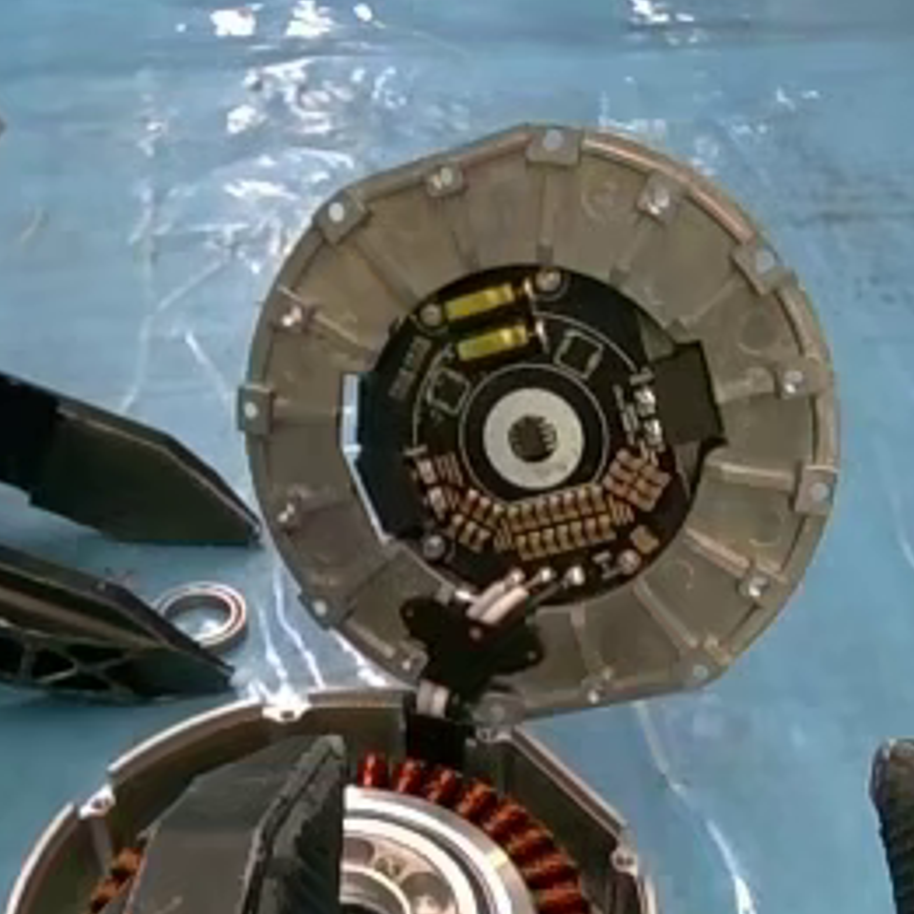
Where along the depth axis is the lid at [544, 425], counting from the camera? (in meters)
approximately 0.215 m
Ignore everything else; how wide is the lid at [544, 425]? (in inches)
approximately 3.6 in
